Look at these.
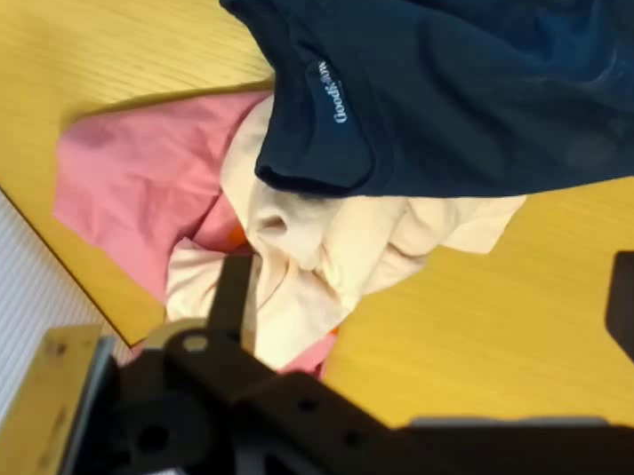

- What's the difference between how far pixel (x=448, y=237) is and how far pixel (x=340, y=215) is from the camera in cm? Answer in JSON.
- {"value_cm": 7}
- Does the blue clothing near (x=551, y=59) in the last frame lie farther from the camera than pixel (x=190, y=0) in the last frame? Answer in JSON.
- {"value": false}
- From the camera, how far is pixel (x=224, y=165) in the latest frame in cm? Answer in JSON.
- {"value_cm": 40}
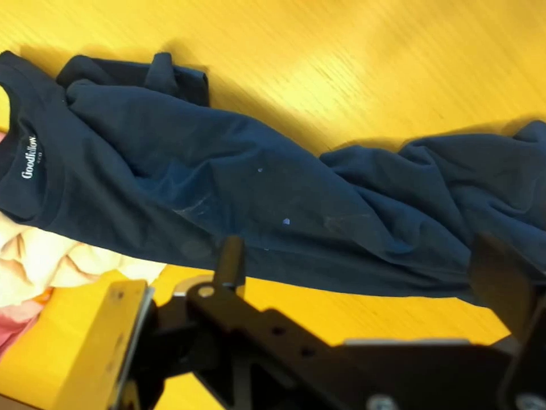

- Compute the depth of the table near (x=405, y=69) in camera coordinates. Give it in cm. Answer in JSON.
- {"value_cm": 34}
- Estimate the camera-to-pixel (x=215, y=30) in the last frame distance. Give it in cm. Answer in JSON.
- {"value_cm": 34}
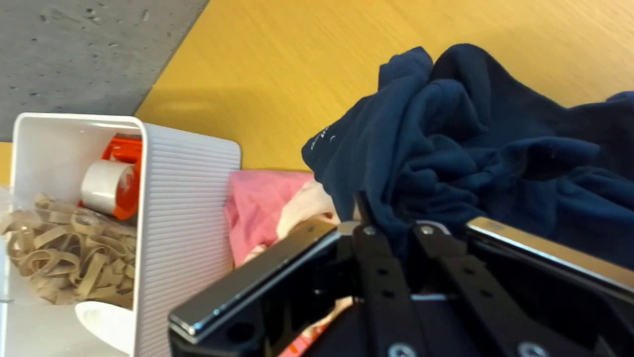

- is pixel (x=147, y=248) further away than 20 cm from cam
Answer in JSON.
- {"value": true}
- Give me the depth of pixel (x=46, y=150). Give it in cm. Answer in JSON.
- {"value_cm": 53}
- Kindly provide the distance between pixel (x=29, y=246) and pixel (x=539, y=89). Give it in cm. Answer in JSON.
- {"value_cm": 61}
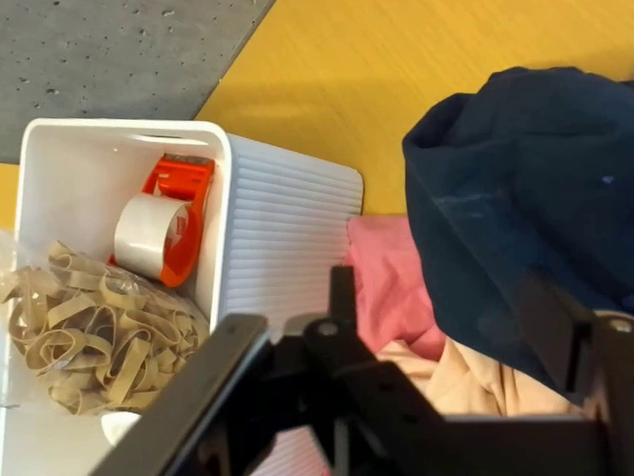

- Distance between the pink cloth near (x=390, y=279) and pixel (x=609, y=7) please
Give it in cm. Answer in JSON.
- {"value_cm": 23}
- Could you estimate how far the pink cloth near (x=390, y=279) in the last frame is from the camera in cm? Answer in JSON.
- {"value_cm": 41}
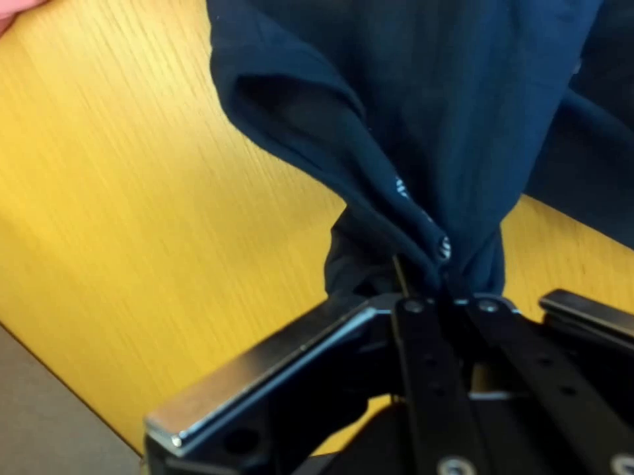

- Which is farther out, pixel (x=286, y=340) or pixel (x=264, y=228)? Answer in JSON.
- {"value": "pixel (x=264, y=228)"}
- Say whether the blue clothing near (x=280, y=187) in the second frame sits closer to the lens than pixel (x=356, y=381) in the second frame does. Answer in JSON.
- {"value": false}
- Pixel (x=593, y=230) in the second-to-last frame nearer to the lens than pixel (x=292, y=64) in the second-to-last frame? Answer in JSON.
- {"value": true}
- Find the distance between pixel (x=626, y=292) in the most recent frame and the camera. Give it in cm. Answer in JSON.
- {"value_cm": 33}
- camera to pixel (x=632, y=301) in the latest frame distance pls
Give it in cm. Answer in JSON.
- {"value_cm": 33}
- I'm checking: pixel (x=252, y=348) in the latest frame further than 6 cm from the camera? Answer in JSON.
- {"value": true}
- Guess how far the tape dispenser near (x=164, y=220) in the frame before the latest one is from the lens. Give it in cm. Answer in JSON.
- {"value_cm": 52}
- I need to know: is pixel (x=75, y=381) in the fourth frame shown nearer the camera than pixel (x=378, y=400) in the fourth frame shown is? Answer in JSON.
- {"value": false}
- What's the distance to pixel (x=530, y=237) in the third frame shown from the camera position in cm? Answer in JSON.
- {"value_cm": 12}
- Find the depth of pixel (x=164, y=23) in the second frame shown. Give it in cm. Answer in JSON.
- {"value_cm": 34}
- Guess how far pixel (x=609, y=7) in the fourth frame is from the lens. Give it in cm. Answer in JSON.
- {"value_cm": 33}
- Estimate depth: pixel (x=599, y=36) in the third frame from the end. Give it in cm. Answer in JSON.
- {"value_cm": 31}
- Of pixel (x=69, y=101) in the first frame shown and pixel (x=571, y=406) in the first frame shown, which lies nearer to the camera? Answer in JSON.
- {"value": "pixel (x=69, y=101) in the first frame shown"}
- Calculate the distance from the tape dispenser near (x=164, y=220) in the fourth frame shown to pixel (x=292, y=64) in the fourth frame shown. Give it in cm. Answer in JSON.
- {"value_cm": 19}
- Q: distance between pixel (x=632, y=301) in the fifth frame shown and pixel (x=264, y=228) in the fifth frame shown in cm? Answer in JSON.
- {"value_cm": 26}
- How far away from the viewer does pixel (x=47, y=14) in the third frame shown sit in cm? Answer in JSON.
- {"value_cm": 43}
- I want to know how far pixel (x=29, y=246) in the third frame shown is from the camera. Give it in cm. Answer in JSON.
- {"value_cm": 46}
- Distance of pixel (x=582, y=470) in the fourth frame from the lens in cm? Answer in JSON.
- {"value_cm": 8}
